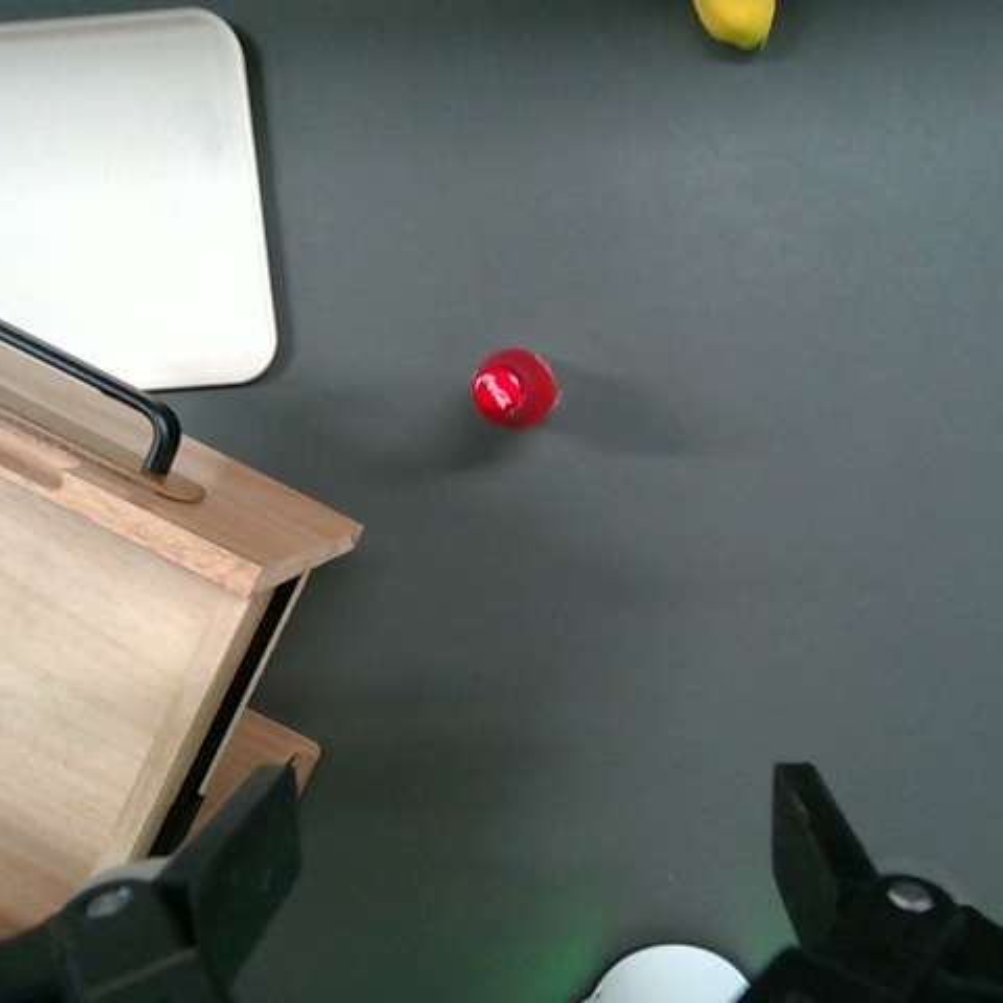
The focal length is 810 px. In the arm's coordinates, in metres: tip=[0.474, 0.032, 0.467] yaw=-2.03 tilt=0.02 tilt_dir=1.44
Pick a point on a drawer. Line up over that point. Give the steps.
Drawer: pixel (44, 607)
Going straight down, the gripper lands at: (581, 486)
Error right in the image ≈ -0.266 m
Error up in the image ≈ -0.026 m
Image right, in the arm's axes = (cos(yaw), sin(yaw)) = (cos(-2.03), sin(-2.03)) = (-0.443, -0.896)
Image up, in the arm's axes = (-sin(yaw), cos(yaw)) = (0.896, -0.443)
Move = error right · image right + error up · image up = -0.266 · (-0.443, -0.896) + (-0.026) · (0.896, -0.443) = (0.095, 0.250) m
Target = tip + move = (0.474, 0.032) + (0.095, 0.250) = (0.569, 0.282) m
Distance to move = √(0.095² + 0.250²) = 0.267 m
Lined up before the move (within 0.02 m)? 0.267 ≥ 0.02, so no
